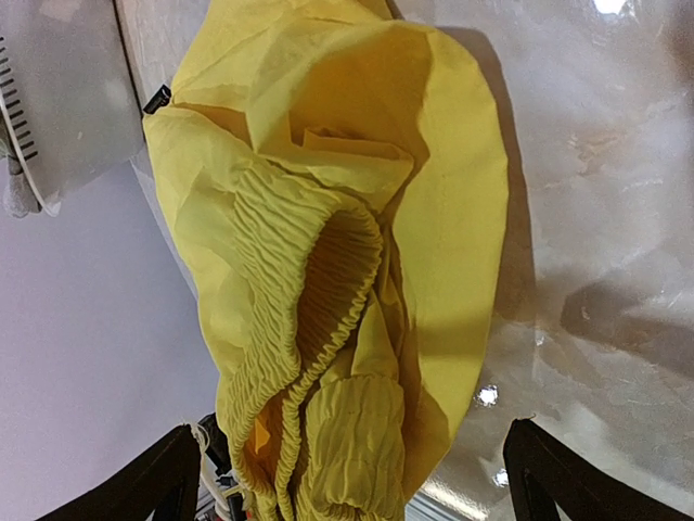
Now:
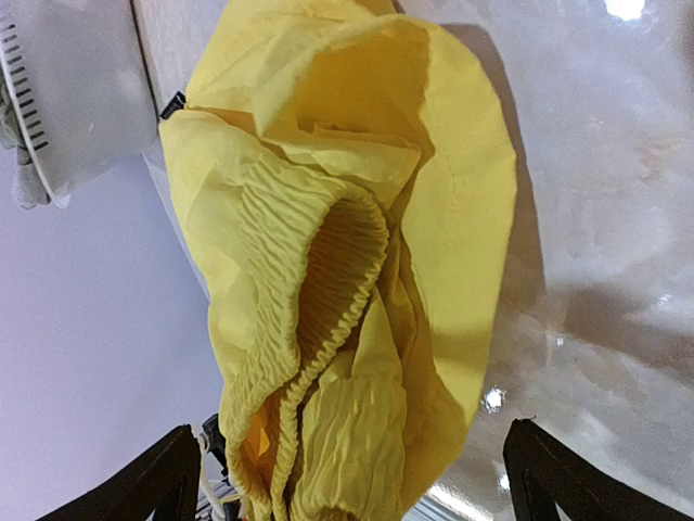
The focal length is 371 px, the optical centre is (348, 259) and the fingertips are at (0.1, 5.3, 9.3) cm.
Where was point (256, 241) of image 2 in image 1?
[250, 249]
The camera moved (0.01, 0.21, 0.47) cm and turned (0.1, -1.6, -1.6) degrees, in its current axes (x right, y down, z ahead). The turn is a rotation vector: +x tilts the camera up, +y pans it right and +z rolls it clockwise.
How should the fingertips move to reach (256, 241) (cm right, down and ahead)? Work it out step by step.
Same point in image 1: (250, 249)
Lens distortion: small
With the camera's turn undone = (250, 249) rotated by (-0.1, 1.6, 1.6) degrees = (261, 247)
Parallax in y = 247 - 241 = 6 px, too small to triangulate
Estimated depth: about 13.0 cm
Right of the camera = (x - centre x) * depth / focal length = (256 - 348) * 13.0 / 371 = -3.2 cm
Down from the camera = (y - centre y) * depth / focal length = (241 - 259) * 13.0 / 371 = -0.6 cm
From the fingertips = (right, down, depth) - fingertips = (-3.2, -0.6, 13.0) - (0.1, 5.3, 9.3) = (-3.3, -5.9, 3.7) cm
Would closing now pinch that exact spot? no
